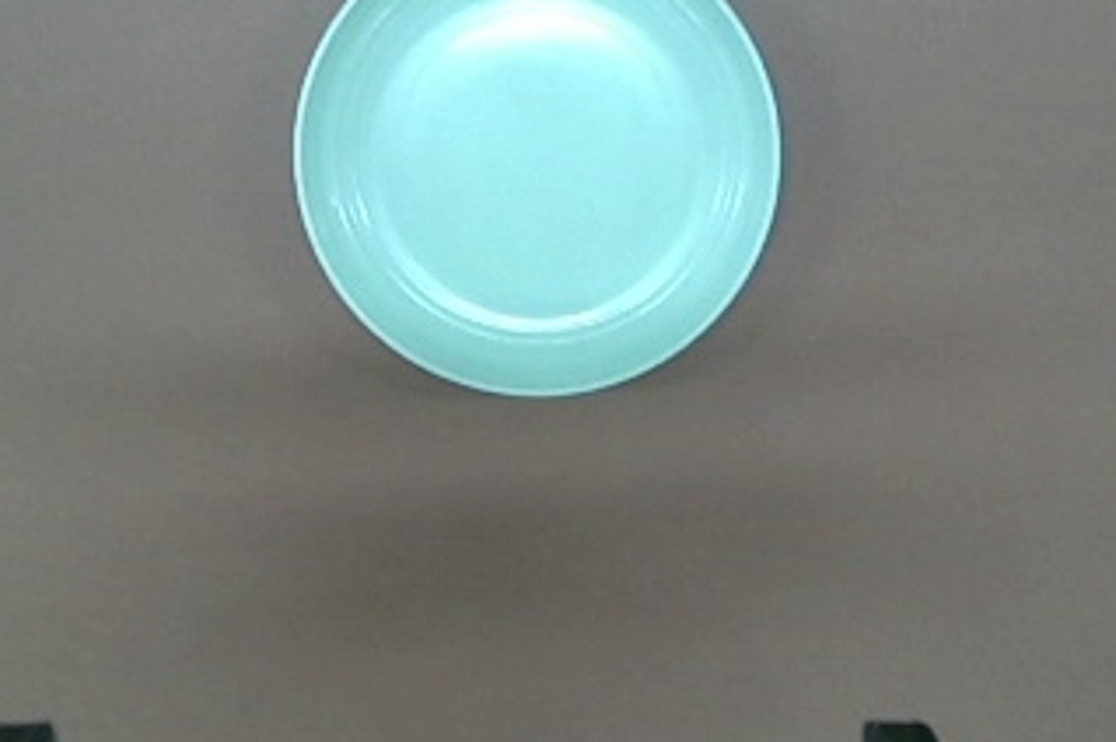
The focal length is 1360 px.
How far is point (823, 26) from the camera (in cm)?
56.9
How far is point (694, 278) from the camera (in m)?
0.566
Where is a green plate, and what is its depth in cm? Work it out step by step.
Location: (533, 110)
Edge pixels: (295, 154), (778, 154)
Size in the image = 778 - 295 = 483 px
True size ≈ 19.6 cm
Distance = focal length × true size / size in the image = 1360 × 19.6 / 483 = 55.2 cm
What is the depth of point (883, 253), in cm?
58.2
